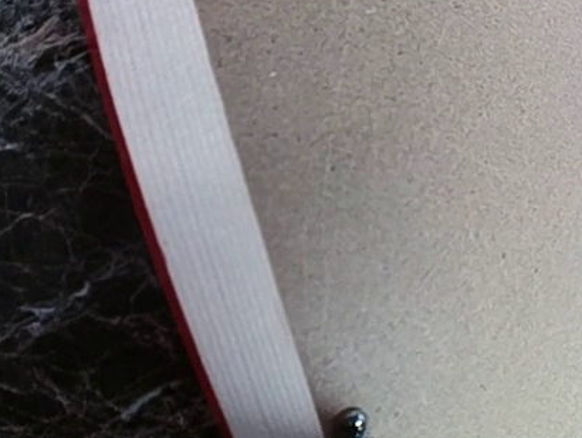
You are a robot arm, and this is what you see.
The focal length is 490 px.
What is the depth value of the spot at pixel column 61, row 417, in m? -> 0.082
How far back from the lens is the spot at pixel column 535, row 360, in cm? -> 12.8
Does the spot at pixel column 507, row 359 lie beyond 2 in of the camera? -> Yep
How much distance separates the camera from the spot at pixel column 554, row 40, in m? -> 0.118
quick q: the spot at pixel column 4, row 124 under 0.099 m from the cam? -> Yep
